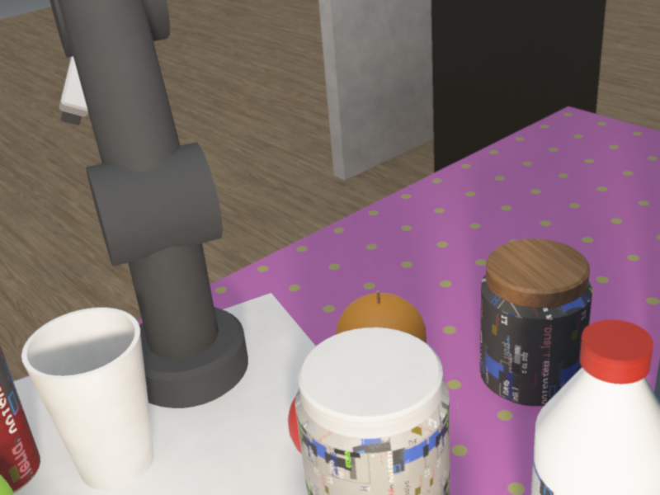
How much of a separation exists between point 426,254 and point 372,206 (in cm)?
11.4

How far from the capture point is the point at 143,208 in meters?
0.548

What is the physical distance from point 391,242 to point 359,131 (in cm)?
175.6

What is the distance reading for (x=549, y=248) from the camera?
58.7cm

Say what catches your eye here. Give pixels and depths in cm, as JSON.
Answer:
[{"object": "jar", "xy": [533, 318], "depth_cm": 55.2}, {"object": "cup", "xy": [98, 398], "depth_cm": 51.1}]

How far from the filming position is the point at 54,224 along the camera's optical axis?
247.6 cm

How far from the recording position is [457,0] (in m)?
2.042

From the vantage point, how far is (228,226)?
2.380 m

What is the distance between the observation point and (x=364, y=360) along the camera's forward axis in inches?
17.86

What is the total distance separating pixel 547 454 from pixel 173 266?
11.84 inches

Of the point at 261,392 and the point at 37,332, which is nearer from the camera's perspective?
the point at 37,332

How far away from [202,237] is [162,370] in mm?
109

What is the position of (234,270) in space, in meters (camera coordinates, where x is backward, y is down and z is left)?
(-2.174, 0.060, 0.250)

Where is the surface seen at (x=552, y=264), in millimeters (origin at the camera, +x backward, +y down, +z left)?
(-570, 12, -153)

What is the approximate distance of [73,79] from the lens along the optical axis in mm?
736

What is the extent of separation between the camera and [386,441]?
1.386ft

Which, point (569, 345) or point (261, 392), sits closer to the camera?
point (569, 345)

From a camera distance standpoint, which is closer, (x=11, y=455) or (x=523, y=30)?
(x=11, y=455)
